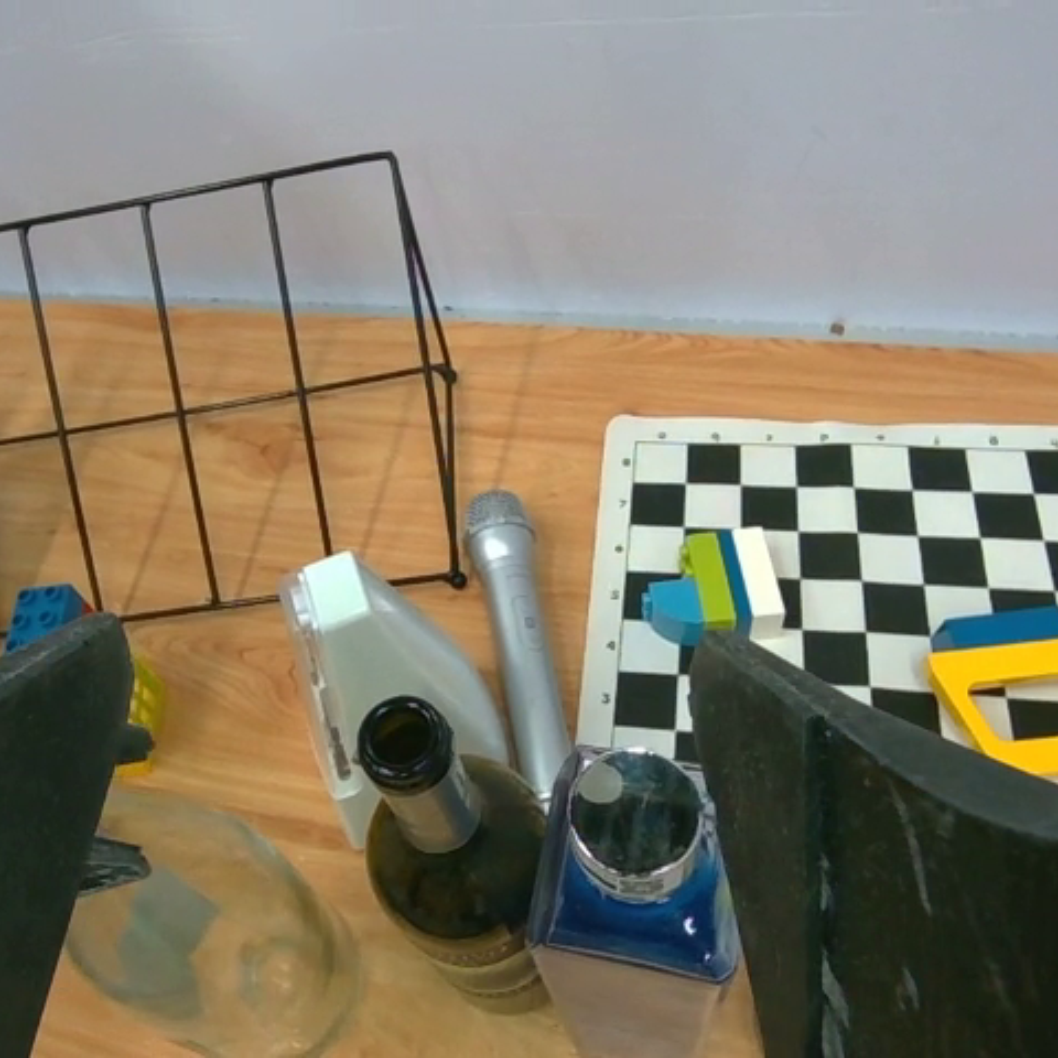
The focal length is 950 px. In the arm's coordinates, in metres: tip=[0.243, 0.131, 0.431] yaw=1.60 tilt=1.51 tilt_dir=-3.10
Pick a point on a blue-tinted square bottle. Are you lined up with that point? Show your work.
Blue-tinted square bottle: pixel (629, 913)
Where the gripper would land, going straight down: (520, 907)
Offset right in the picture ~ 0.032 m
Offset up in the picture ~ -0.008 m
Picture right, in the arm's axes = (cos(yaw), sin(yaw)) = (cos(1.60), sin(1.60)) = (-0.029, 1.000)
Picture up, in the arm's axes = (-sin(yaw), cos(yaw)) = (-1.000, -0.029)
Move = offset right * picture right + offset up * picture up = 0.032 * (-0.029, 1.000) + (-0.008) * (-1.000, -0.029) = (0.007, 0.032) m
New position = tip + move = (0.243, 0.131) + (0.007, 0.032) = (0.250, 0.163) m
Distance to move = sqrt(0.007**2 + 0.032**2) = 0.033 m
Lined up (within 0.02 m)? 0.033 >= 0.02, so no
